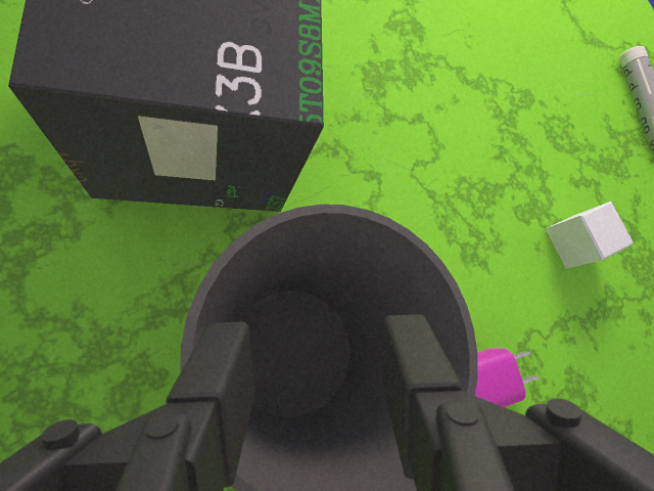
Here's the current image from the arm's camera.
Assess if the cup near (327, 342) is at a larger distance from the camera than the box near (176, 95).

yep

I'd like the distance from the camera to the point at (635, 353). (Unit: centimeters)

25.7 cm.

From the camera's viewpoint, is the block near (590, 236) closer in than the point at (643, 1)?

yep

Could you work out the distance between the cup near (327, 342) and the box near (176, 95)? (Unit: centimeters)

roughly 13.0 cm

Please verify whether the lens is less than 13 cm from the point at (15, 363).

nope

